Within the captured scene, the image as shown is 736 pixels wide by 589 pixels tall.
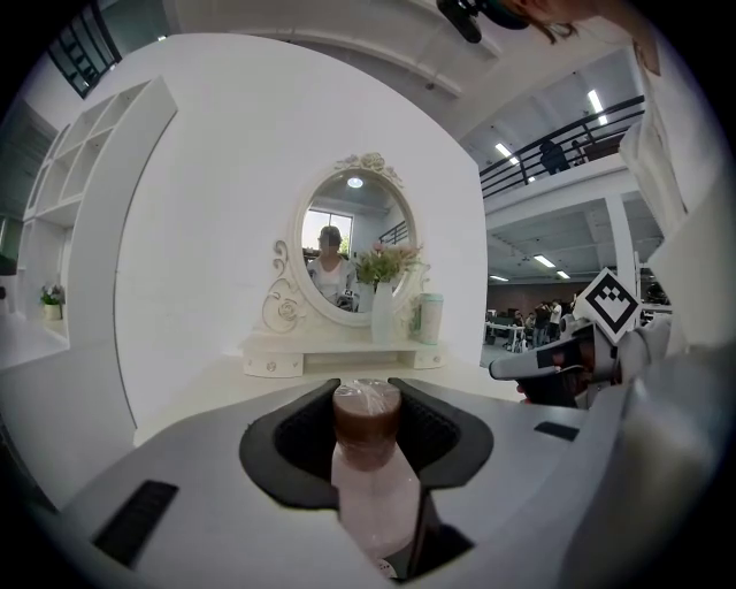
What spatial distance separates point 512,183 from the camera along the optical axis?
7.376 ft

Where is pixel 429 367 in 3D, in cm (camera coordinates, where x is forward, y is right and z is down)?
(59.9, 23.3, 27.0)

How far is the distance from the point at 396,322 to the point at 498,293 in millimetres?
6500

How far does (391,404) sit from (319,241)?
1.984 feet

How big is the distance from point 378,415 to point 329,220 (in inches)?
25.65

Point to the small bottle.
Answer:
(368, 479)

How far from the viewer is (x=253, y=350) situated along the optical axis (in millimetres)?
405

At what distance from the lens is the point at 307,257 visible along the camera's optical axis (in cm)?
57.9

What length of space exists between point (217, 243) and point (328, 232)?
39.2cm

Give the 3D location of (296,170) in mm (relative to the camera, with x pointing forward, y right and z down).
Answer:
(538, -263, -464)

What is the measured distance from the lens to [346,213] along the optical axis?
635 mm

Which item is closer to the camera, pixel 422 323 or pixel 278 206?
pixel 278 206

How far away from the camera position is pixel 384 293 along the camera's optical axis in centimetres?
58.5

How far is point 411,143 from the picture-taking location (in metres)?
0.72

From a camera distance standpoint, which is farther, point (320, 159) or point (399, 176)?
point (399, 176)

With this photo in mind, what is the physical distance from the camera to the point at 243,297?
1.631 ft

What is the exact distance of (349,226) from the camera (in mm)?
641

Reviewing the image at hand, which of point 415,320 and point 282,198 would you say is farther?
point 415,320
